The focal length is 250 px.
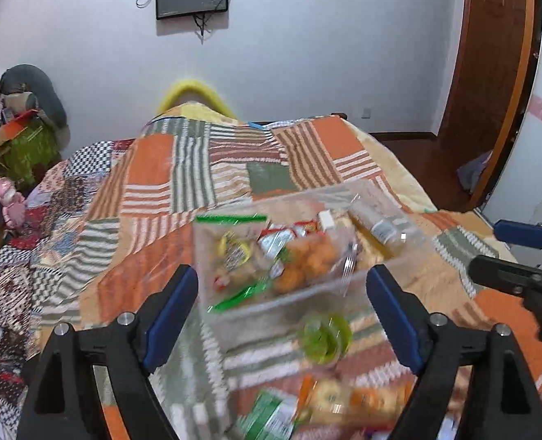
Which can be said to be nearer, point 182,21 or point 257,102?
point 182,21

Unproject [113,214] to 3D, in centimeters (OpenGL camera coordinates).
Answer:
(-34.4, 0.5, -47.3)

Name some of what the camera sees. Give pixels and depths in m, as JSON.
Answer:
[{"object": "bright white wall", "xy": [324, 59], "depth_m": 1.336}, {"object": "orange snack bag", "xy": [309, 257], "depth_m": 0.217}, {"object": "loose snack packets", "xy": [324, 398], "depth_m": 0.165}]

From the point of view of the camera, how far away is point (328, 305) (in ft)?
0.77

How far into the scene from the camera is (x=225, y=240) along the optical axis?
0.25 metres

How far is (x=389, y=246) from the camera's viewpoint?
0.27m

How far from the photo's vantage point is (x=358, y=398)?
0.16 meters

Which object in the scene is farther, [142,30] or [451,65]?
[451,65]

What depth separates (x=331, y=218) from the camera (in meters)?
0.32

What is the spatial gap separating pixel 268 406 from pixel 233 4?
157.4 centimetres

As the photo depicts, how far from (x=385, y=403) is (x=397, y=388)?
0.04m

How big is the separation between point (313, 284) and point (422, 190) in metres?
0.48

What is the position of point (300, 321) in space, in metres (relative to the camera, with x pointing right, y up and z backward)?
(0.029, -0.103, -0.238)

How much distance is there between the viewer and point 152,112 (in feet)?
4.29

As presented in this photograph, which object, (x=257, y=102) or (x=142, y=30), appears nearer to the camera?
(x=142, y=30)

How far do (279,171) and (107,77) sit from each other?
1.29 metres

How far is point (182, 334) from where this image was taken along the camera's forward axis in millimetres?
255

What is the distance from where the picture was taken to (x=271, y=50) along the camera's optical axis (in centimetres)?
123.2
